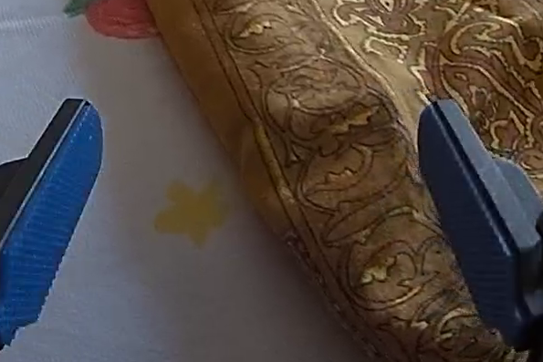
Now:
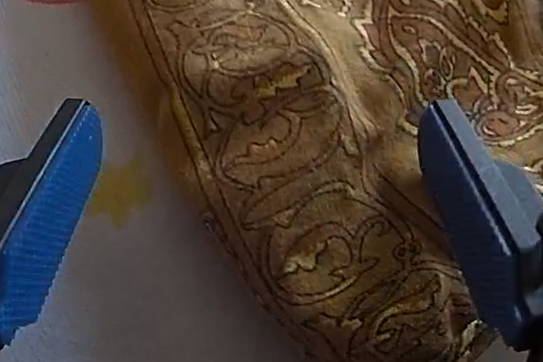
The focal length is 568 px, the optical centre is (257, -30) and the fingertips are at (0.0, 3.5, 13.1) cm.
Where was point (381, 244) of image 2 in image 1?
[440, 260]
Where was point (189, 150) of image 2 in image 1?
[271, 178]
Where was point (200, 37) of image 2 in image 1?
[280, 78]
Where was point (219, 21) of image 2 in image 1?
[296, 64]
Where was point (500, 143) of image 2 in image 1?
[537, 176]
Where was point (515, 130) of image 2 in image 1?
out of view
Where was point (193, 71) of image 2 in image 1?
[276, 108]
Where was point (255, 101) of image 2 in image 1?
[331, 136]
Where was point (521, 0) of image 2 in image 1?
out of view
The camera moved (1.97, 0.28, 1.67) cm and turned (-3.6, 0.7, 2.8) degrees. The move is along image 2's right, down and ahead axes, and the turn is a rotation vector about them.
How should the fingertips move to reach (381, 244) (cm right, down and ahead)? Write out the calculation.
In image 1: (440, 260)
Lens distortion: too large to triangulate
Depth ≈ 10.2 cm
Right of the camera ≈ 2.5 cm
Down from the camera ≈ 5.5 cm
From the fingertips = (right, down, depth) − fingertips = (2.5, 5.5, 10.2) − (0.0, 3.5, 13.1) = (2.5, 2.0, -2.9) cm
Between the fingers? maybe
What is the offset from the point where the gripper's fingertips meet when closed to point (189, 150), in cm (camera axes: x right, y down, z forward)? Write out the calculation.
In image 1: (271, 178)
Lens distortion: small
With the camera's turn undone = (271, 178) rotated by (3.6, -0.7, -2.8) degrees = (273, 138)
Parallax in x = 273 − 189 = 84 px
Pixels from centre = 273 − 257 = 16 px
Depth = (focal length × move right − pixels from centre × move ahead) / parallax = (568 × 1.97 − 16 × 1.67) / 84 = (1118.96 − 26.72) / 84 = 1092.24 / 84 = 13.0 cm
Right of the camera ≈ -1.6 cm
Down from the camera ≈ 4.3 cm
From the fingertips = (right, down, depth) − fingertips = (-1.6, 4.3, 13.0) − (0.0, 3.5, 13.1) = (-1.6, 0.8, -0.1) cm
Between the fingers? yes
